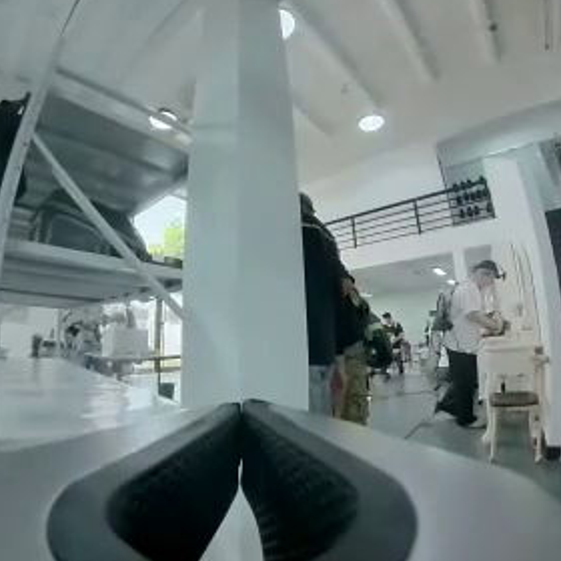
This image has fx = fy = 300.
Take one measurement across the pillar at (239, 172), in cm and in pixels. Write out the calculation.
Actual size ~ 30.2 cm
Edge pixels: (189, 172), (295, 172)
Size in the image = 295 - 189 = 106 px
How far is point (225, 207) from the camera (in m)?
0.702
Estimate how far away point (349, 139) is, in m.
6.875
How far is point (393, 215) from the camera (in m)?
6.092
